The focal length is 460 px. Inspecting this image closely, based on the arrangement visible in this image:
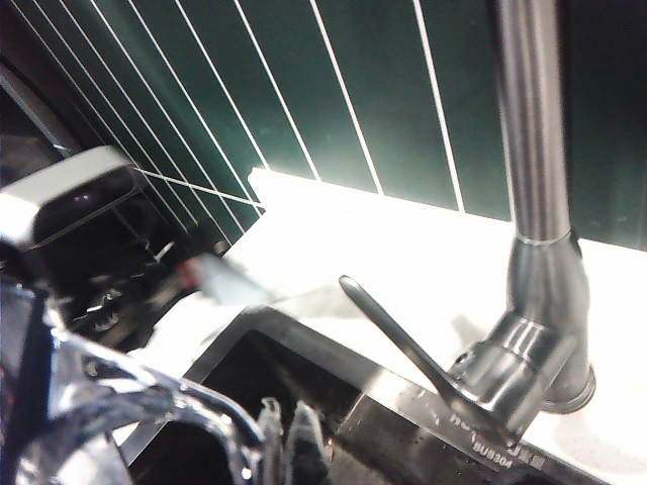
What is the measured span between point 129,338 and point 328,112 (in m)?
0.225

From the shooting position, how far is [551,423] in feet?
0.925

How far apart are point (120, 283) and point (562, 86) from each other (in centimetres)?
25.2

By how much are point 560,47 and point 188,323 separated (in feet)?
1.346

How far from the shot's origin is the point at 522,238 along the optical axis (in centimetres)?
20.8

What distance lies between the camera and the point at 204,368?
40.9 cm

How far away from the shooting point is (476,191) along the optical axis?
1.088 ft

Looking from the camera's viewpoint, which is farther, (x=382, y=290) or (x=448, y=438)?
(x=382, y=290)

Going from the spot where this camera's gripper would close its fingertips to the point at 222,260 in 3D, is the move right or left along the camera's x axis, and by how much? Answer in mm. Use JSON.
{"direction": "left", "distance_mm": 57}

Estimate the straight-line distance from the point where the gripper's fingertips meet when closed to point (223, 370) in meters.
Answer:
0.327

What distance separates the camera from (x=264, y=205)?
56.1 cm

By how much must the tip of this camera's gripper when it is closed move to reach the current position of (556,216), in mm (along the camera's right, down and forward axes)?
(103, -47, 95)

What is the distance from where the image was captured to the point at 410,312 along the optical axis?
1.240 ft

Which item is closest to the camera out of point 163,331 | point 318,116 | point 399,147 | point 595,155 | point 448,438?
point 595,155

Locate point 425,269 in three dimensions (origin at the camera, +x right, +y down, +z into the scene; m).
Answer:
(0.084, 0.025, 0.405)

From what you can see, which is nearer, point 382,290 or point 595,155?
point 595,155

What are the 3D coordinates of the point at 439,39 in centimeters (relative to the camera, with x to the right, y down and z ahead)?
(6.3, -11.5, 26.5)

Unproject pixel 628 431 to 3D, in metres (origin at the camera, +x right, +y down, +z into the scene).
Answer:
(0.172, 0.110, 0.264)

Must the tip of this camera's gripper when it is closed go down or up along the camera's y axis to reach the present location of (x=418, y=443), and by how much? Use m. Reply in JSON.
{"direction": "down", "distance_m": 0.094}

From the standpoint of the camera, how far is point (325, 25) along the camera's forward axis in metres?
0.313

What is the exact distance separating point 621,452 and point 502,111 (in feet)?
0.699

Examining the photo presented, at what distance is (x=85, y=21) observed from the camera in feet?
1.814

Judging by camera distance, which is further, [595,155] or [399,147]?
[399,147]

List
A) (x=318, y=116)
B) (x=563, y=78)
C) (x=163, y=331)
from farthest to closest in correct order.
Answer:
1. (x=163, y=331)
2. (x=318, y=116)
3. (x=563, y=78)

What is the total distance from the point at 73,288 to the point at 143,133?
473 millimetres

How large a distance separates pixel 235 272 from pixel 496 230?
0.193 m

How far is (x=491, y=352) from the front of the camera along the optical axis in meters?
0.227
